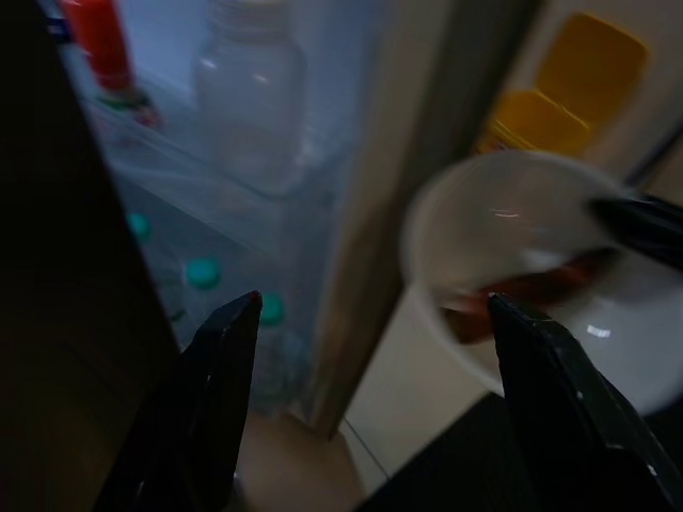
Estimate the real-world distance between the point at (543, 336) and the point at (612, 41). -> A string stretched from the point at (543, 336) to the point at (612, 41) would measure 101.7 centimetres.
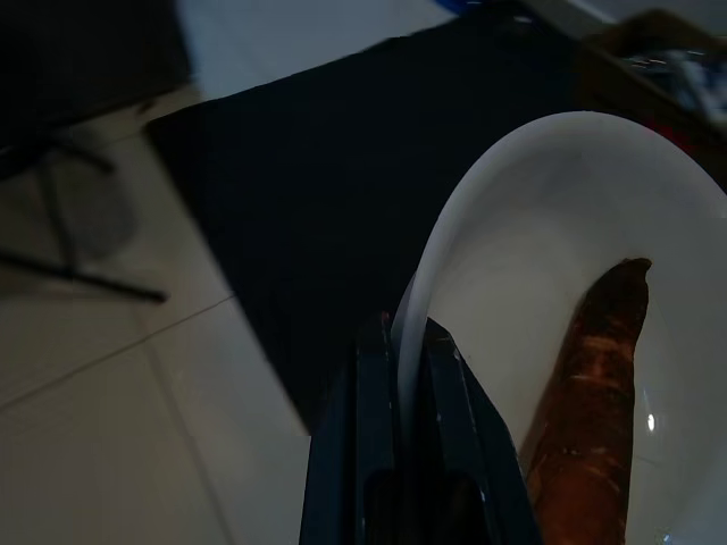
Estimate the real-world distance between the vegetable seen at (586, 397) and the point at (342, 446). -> A string stretched from the vegetable seen at (586, 397) to the point at (342, 446) would measure 9.3 centimetres.
